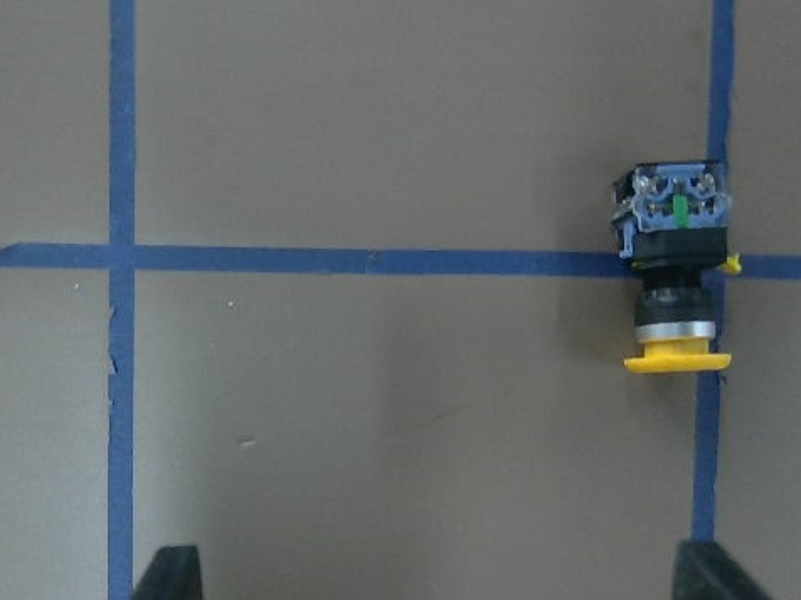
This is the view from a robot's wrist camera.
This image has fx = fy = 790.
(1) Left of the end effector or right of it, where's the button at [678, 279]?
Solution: Right, I think.
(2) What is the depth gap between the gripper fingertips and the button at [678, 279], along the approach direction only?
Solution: 13.8 cm.
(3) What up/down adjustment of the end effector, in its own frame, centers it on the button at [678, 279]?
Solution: It's 4.6 cm up.
